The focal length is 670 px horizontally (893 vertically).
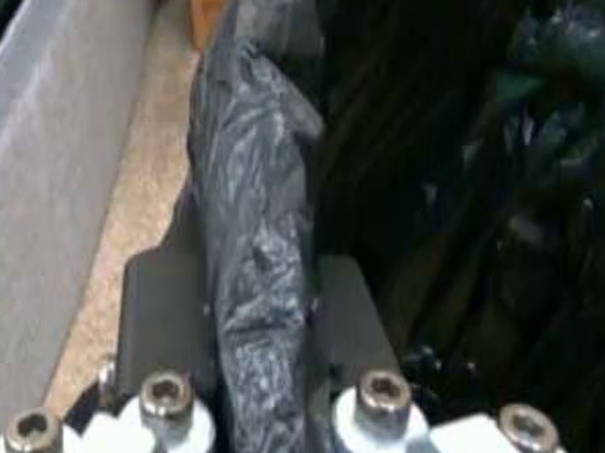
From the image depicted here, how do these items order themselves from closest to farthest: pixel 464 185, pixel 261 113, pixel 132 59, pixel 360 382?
pixel 360 382 < pixel 261 113 < pixel 464 185 < pixel 132 59

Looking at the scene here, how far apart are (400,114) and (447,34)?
1.9 centimetres

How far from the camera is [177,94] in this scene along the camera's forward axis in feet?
2.660

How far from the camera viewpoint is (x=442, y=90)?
0.641 feet

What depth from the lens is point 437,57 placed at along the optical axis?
0.188 meters

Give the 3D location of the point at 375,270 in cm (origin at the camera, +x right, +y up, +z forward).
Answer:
(2.1, -1.0, 21.1)

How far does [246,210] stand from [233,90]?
0.021m

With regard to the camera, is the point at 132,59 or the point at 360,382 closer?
the point at 360,382

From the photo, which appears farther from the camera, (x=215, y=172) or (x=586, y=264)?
(x=586, y=264)

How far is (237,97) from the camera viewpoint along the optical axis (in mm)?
122

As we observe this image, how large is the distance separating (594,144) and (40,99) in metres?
0.428

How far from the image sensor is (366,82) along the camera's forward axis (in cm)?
17.5

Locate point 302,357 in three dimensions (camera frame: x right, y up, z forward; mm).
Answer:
(0, -15, 102)

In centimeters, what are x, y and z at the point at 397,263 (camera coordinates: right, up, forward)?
(2.8, -0.8, 21.3)

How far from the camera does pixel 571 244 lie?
0.226 metres

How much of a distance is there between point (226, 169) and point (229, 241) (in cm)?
1.1

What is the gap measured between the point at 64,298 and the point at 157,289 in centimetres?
49.1

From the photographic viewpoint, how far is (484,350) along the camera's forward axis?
0.230 meters

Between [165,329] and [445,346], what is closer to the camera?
[165,329]

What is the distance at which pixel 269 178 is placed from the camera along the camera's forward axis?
4.49 inches

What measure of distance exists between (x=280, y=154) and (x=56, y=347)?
1.635ft

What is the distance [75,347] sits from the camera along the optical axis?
0.577 m

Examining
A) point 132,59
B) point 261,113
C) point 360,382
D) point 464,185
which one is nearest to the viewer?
point 360,382
